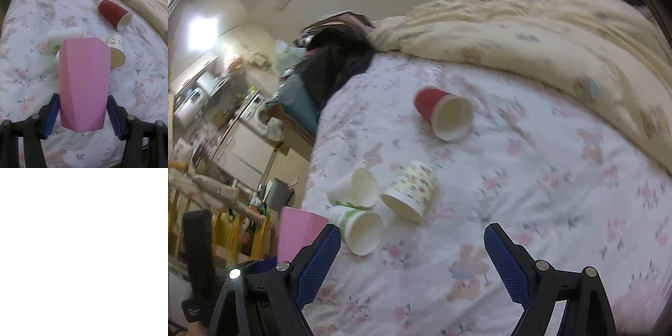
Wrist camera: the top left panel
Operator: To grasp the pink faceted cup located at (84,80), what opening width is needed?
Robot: 5.4 centimetres
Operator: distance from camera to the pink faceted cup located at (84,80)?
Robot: 9.8 centimetres
